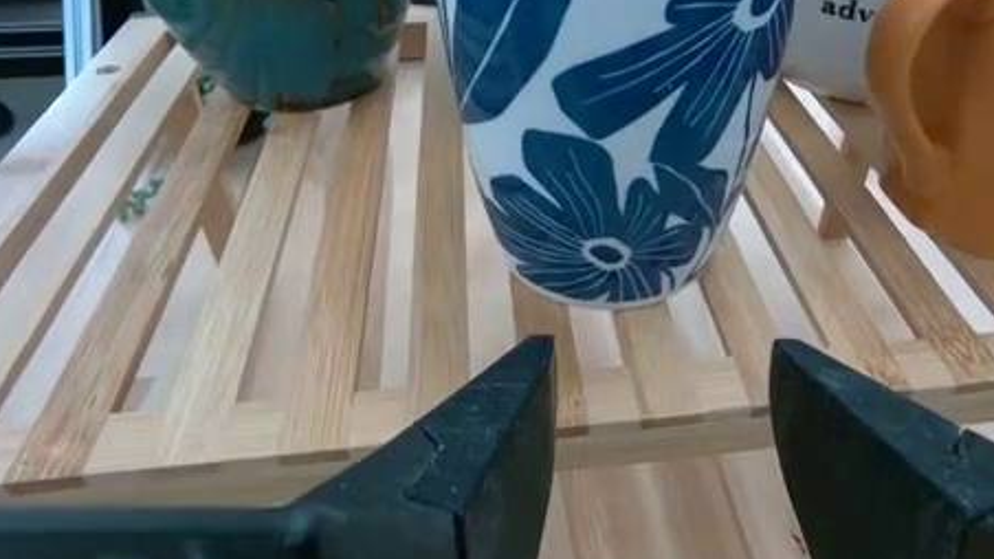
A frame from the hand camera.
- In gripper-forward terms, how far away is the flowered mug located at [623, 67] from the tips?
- roughly 0.048 metres
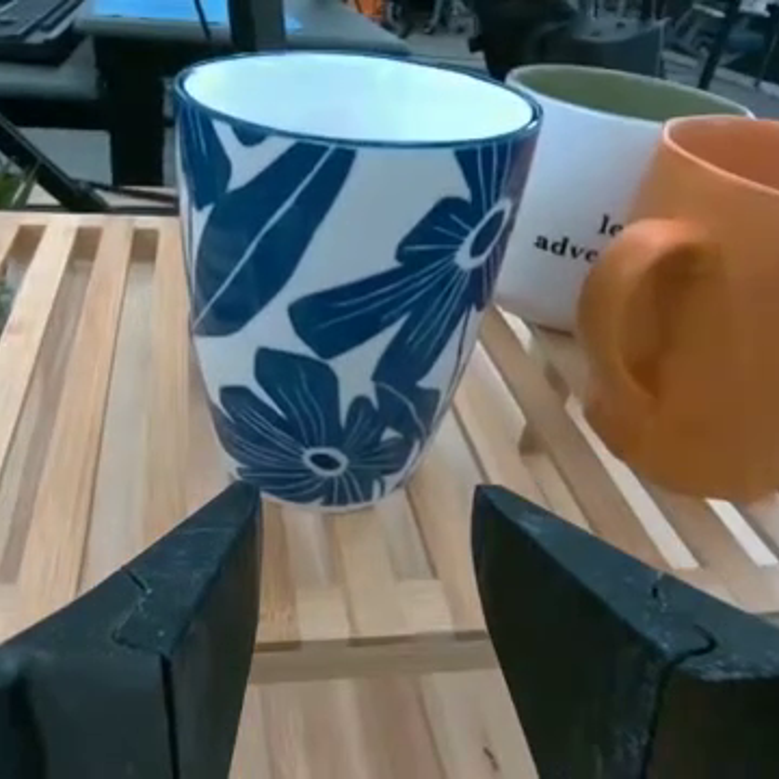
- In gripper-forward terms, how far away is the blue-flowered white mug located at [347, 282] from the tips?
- roughly 0.049 metres
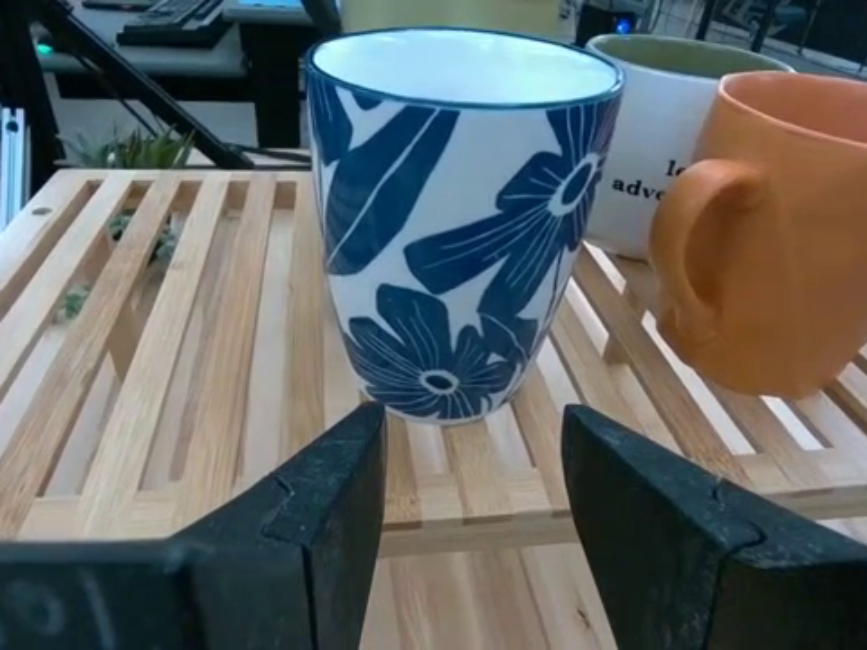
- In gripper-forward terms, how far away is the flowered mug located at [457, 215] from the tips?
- roughly 0.047 metres
